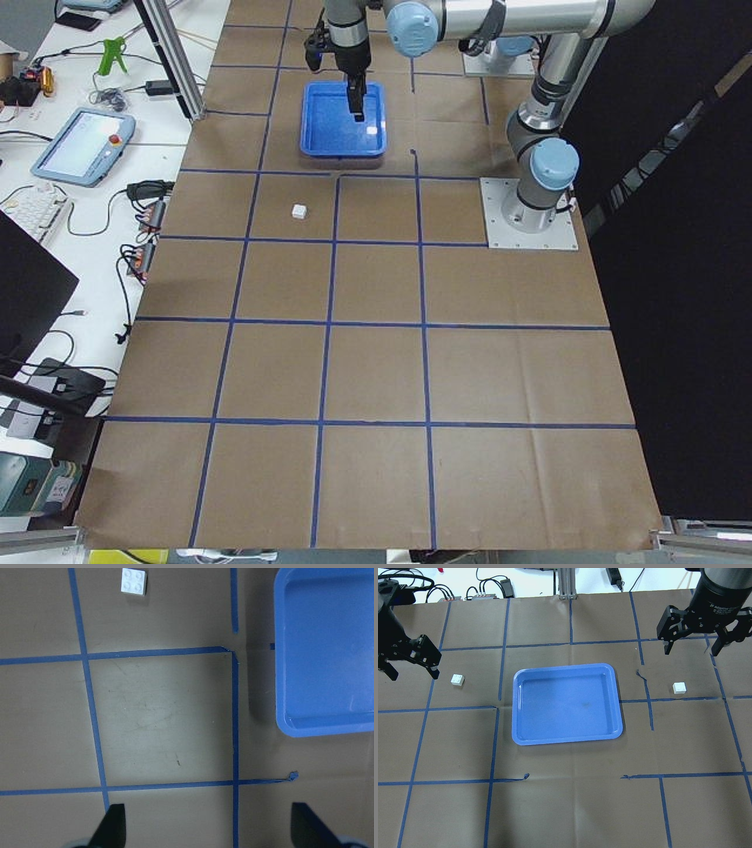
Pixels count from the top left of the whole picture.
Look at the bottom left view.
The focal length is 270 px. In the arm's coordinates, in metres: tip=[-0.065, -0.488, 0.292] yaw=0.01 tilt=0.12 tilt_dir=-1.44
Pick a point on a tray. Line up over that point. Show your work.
Tray: pixel (328, 655)
Spot straight below the gripper: (194, 702)
Gap right in the image ~ 0.217 m
Gap up in the image ~ 0.073 m
Image right, in the arm's axes = (cos(yaw), sin(yaw)) = (cos(0.01), sin(0.01)) = (1.000, 0.010)
Image up, in the arm's axes = (-sin(yaw), cos(yaw)) = (-0.010, 1.000)
Move = gap right * image right + gap up * image up = 0.217 * (1.000, 0.010) + 0.073 * (-0.010, 1.000) = (0.216, 0.075) m
Goal = tip + move = (-0.065, -0.488) + (0.216, 0.075) = (0.151, -0.413) m
Distance to move = sqrt(0.216**2 + 0.075**2) = 0.229 m
Lined up to begin with (within 0.02 m)? 0.229 >= 0.02, so no
